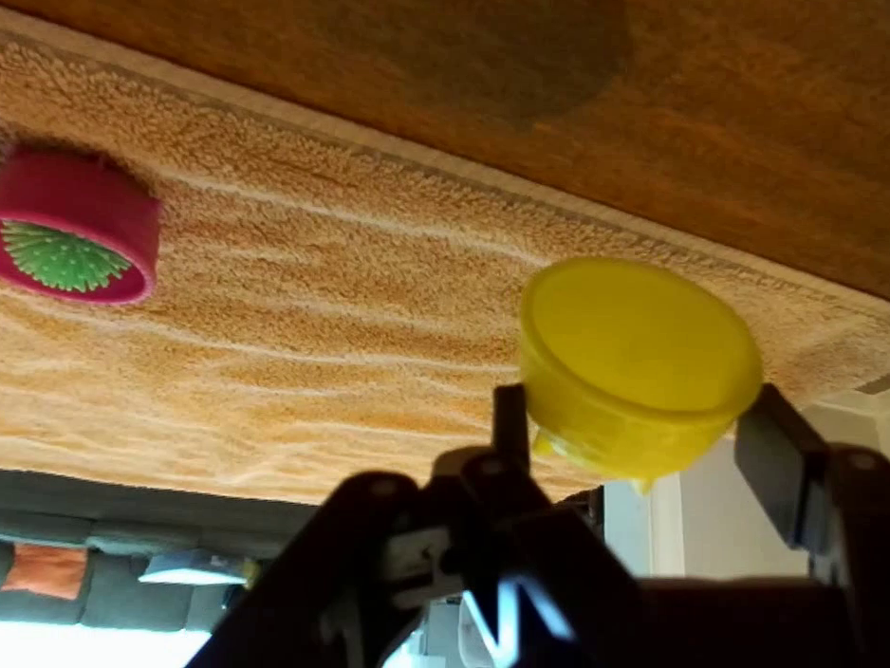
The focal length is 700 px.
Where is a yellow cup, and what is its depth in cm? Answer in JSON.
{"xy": [642, 342], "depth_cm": 15.8}
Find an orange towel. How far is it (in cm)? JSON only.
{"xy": [324, 299], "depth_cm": 31.9}
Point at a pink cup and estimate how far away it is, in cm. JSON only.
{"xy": [79, 189], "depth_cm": 23.0}
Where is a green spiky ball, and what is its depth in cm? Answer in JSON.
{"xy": [64, 258], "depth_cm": 23.9}
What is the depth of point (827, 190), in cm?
24.2
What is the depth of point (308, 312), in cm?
33.4
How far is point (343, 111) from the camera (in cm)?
21.4
